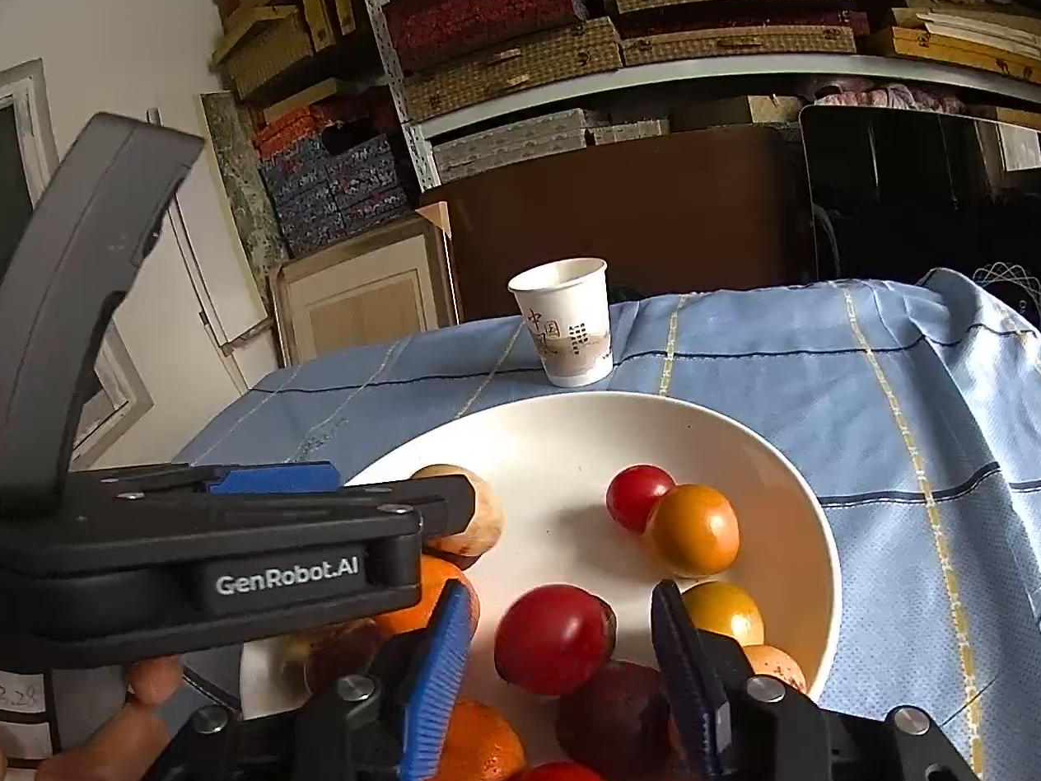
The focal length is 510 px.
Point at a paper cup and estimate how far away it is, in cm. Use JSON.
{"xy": [562, 298], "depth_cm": 33.6}
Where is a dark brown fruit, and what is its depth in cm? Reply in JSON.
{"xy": [612, 722], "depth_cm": 13.1}
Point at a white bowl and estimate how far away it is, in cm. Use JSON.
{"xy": [548, 455], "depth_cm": 29.0}
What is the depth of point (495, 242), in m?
1.17
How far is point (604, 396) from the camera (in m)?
0.29
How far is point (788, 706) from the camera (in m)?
0.07
